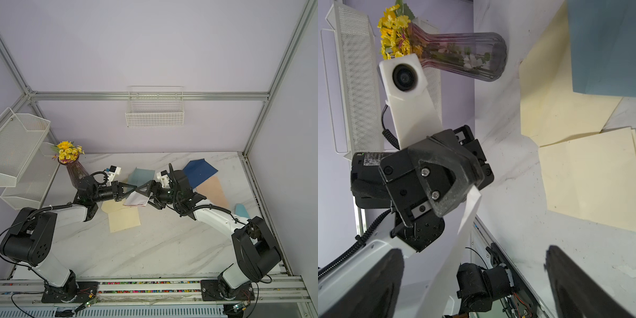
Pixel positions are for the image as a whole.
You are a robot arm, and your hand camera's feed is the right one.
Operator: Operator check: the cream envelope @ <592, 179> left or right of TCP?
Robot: right
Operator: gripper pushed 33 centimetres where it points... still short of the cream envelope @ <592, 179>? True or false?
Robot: False.
